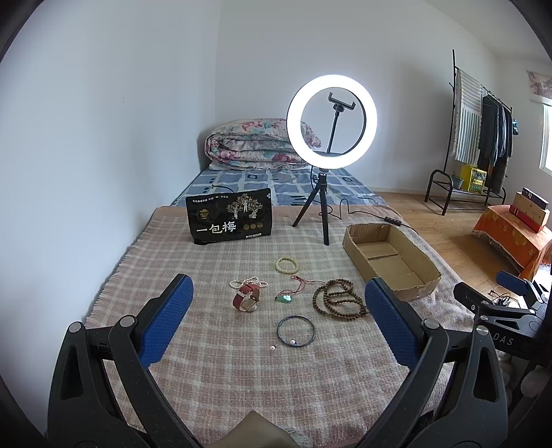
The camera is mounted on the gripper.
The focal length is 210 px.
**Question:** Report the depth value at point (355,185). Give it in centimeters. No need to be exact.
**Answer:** 118 cm

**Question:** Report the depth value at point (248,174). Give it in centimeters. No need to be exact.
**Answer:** 125 cm

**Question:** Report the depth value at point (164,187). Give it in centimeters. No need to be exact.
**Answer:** 79 cm

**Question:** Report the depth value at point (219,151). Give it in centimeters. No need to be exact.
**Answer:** 126 cm

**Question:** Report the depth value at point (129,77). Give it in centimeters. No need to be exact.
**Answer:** 41 cm

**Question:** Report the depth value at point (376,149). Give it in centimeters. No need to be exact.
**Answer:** 184 cm

